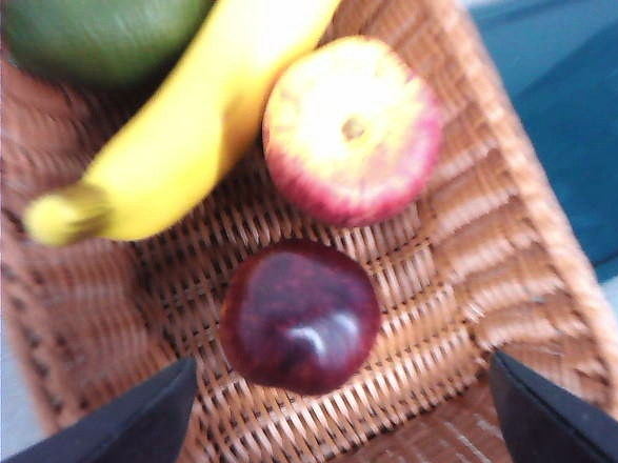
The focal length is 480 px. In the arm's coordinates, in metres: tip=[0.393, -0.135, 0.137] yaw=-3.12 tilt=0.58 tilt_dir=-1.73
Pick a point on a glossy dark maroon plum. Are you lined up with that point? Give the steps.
Glossy dark maroon plum: pixel (300, 316)
Going straight down, the gripper lands at: (334, 365)
Offset right in the image ≈ -0.012 m
Offset up in the image ≈ 0.016 m
Image right, in the arm's axes = (cos(yaw), sin(yaw)) = (cos(-3.12), sin(-3.12)) = (-1.000, -0.022)
Image up, in the arm's axes = (-sin(yaw), cos(yaw)) = (0.022, -1.000)
Move = offset right × image right + offset up × image up = -0.012 × (-1.000, -0.022) + 0.016 × (0.022, -1.000) = (0.012, -0.016) m
Target = tip + move = (0.393, -0.135) + (0.012, -0.016) = (0.405, -0.151) m
Distance to move = √(0.012² + (-0.016)²) = 0.02000 m
Lined up (within 0.02 m)? 0.02000 ≥ 0.02, so no
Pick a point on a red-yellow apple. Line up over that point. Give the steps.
Red-yellow apple: pixel (350, 128)
Going straight down, the gripper lands at: (334, 365)
Offset right in the image ≈ 0.005 m
Offset up in the image ≈ 0.082 m
Image right, in the arm's axes = (cos(yaw), sin(yaw)) = (cos(-3.12), sin(-3.12)) = (-1.000, -0.022)
Image up, in the arm's axes = (-sin(yaw), cos(yaw)) = (0.022, -1.000)
Move = offset right × image right + offset up × image up = 0.005 × (-1.000, -0.022) + 0.082 × (0.022, -1.000) = (-0.003, -0.082) m
Target = tip + move = (0.393, -0.135) + (-0.003, -0.082) = (0.390, -0.217) m
Distance to move = √((-0.003)² + (-0.082)²) = 0.082 m
Lined up before moving (within 0.02 m)? 0.082 ≥ 0.02, so no
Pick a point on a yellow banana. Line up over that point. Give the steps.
Yellow banana: pixel (183, 121)
Going straight down, the gripper lands at: (334, 365)
Offset right in the image ≈ -0.057 m
Offset up in the image ≈ 0.090 m
Image right, in the arm's axes = (cos(yaw), sin(yaw)) = (cos(-3.12), sin(-3.12)) = (-1.000, -0.022)
Image up, in the arm's axes = (-sin(yaw), cos(yaw)) = (0.022, -1.000)
Move = offset right × image right + offset up × image up = -0.057 × (-1.000, -0.022) + 0.090 × (0.022, -1.000) = (0.059, -0.089) m
Target = tip + move = (0.393, -0.135) + (0.059, -0.089) = (0.452, -0.224) m
Distance to move = √(0.059² + (-0.089)²) = 0.107 m
Lined up before moving (within 0.02 m)? 0.107 ≥ 0.02, so no
